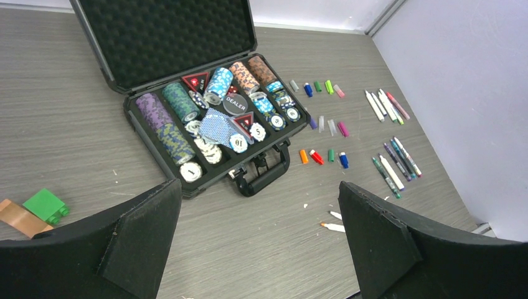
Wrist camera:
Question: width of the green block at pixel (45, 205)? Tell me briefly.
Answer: Around 4.6 cm across.

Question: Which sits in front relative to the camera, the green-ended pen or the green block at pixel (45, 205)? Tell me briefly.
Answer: Looks like the green block.

